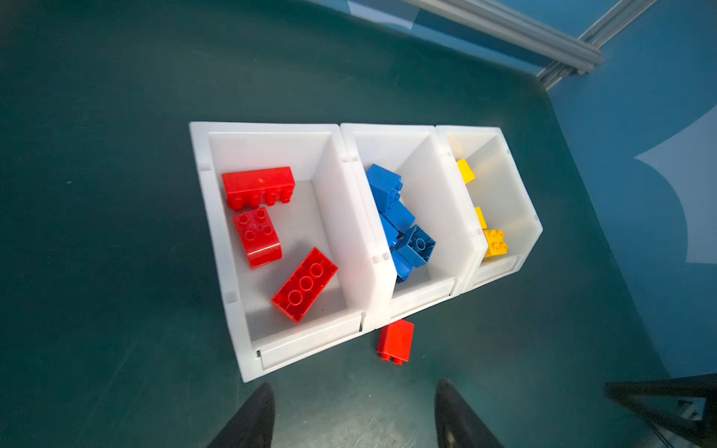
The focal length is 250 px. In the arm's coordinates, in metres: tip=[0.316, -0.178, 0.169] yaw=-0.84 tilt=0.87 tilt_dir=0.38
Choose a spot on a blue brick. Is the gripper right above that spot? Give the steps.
Blue brick: pixel (399, 217)
Where the gripper would land: (294, 359)
Offset right in the picture ~ 0.117 m
Offset up in the picture ~ 0.141 m
Picture right, in the arm's axes = (cos(yaw), sin(yaw)) = (cos(-0.84), sin(-0.84)) = (0.667, -0.745)
Picture up, in the arm's axes = (-sin(yaw), cos(yaw)) = (0.745, 0.667)
Move = offset right * picture right + offset up * picture up = 0.117 * (0.667, -0.745) + 0.141 * (0.745, 0.667) = (0.183, 0.007) m
Goal = tip + move = (0.316, -0.178) + (0.183, 0.007) = (0.499, -0.171) m
Distance to move = sqrt(0.183**2 + 0.007**2) = 0.183 m
Lined up (within 0.02 m)? 0.183 >= 0.02, so no
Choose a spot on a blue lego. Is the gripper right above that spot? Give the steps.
Blue lego: pixel (416, 245)
Where the gripper would land: (294, 359)
Offset right in the picture ~ 0.125 m
Offset up in the picture ~ 0.103 m
Picture right, in the arm's axes = (cos(yaw), sin(yaw)) = (cos(-0.84), sin(-0.84)) = (0.667, -0.745)
Picture up, in the arm's axes = (-sin(yaw), cos(yaw)) = (0.745, 0.667)
Move = offset right * picture right + offset up * picture up = 0.125 * (0.667, -0.745) + 0.103 * (0.745, 0.667) = (0.160, -0.024) m
Goal = tip + move = (0.316, -0.178) + (0.160, -0.024) = (0.476, -0.202) m
Distance to move = sqrt(0.160**2 + (-0.024)**2) = 0.162 m
Lined up (within 0.02 m)? 0.162 >= 0.02, so no
